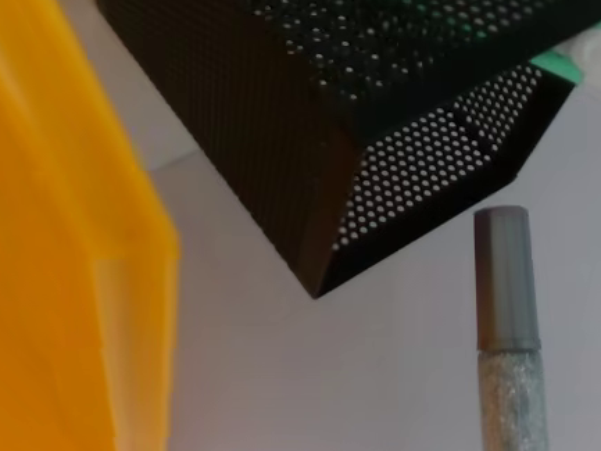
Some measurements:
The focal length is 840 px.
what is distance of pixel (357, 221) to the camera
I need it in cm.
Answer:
22.3
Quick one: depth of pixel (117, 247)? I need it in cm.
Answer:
10.8
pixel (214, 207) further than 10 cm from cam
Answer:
Yes.
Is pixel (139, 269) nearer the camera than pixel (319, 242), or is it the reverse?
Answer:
pixel (139, 269)
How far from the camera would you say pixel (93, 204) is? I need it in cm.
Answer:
10.6
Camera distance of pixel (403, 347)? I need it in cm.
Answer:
31.4
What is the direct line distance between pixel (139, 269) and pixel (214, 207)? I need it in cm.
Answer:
22.5
